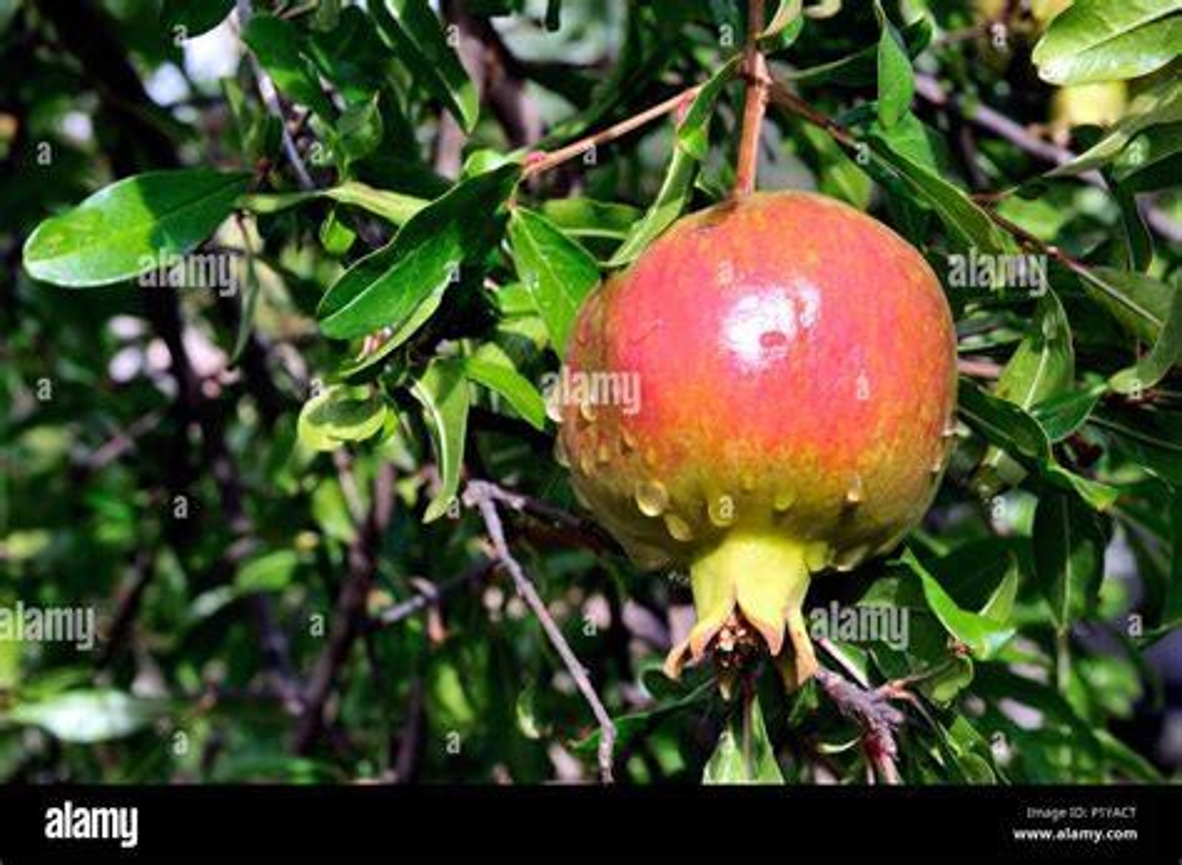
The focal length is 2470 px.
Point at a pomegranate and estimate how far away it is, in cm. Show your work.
Location: (761, 412)
Edges: (701, 656), (811, 198)
Size in pixels = √((811 − 701)² + (656 − 198)²) = 471 px
True size ≈ 8.7 cm
Depth = focal length × true size ÷ size in pixels = 2470 × 8.7 ÷ 471 = 45.6 cm
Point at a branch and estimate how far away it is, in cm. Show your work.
Location: (547, 621)
Edges: (472, 482), (612, 778)
Size in pixels = √((612 − 472)² + (778 − 482)²) = 327 px
True size ≈ 7.4 cm
Depth = focal length × true size ÷ size in pixels = 2470 × 7.4 ÷ 327 = 55.9 cm
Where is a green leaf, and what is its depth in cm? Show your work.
Location: (133, 228)
Edges: (26, 267), (248, 180)
Size in pixels = √((248 − 26)² + (267 − 180)²) = 238 px
True size ≈ 5.4 cm
Depth = focal length × true size ÷ size in pixels = 2470 × 5.4 ÷ 238 = 56.0 cm
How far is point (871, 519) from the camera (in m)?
0.465
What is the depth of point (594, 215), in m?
0.558
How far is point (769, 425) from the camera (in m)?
0.447
